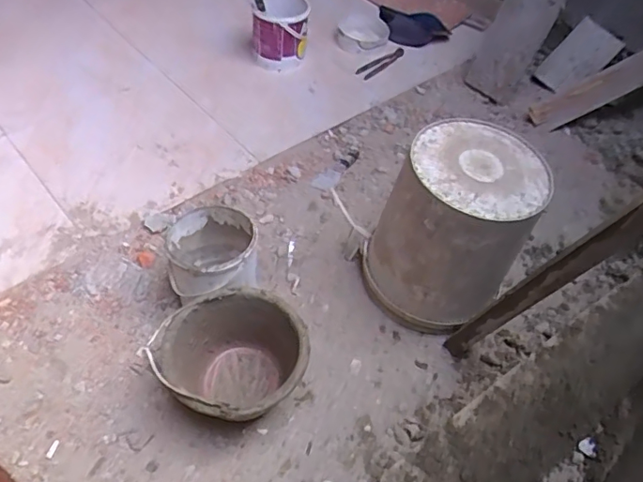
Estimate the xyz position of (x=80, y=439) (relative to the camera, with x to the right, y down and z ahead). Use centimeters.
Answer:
(-43.4, 35.7, 98.0)

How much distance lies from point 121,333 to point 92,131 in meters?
0.612

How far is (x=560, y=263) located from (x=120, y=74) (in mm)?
1336

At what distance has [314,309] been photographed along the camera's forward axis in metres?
1.167

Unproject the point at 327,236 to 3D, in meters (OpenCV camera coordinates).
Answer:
(0.013, -0.010, 1.283)

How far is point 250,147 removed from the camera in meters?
1.510

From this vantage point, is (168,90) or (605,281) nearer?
(605,281)

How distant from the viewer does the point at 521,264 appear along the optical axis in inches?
51.32

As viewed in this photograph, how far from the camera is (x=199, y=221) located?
1.133m

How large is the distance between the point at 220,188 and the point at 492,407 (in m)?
0.803

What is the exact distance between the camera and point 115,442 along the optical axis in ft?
3.203

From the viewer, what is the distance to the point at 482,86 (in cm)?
158.7

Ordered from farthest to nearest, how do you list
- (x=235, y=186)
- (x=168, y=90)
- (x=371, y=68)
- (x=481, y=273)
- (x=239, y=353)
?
(x=371, y=68)
(x=168, y=90)
(x=235, y=186)
(x=239, y=353)
(x=481, y=273)

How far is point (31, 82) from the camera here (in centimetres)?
158.5

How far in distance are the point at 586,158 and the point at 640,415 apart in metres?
0.719

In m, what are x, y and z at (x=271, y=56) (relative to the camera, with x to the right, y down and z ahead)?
(-0.146, -0.542, 1.600)

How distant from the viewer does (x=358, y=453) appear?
3.190ft

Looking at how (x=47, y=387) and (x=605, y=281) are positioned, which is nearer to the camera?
(x=47, y=387)

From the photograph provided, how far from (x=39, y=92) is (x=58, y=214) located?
47.8 cm

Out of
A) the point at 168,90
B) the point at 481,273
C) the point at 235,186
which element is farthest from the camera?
the point at 168,90

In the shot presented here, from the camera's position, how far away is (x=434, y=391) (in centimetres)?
104.6

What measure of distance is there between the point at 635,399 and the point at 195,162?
1127 mm

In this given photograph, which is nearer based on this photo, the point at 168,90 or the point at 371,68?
the point at 168,90
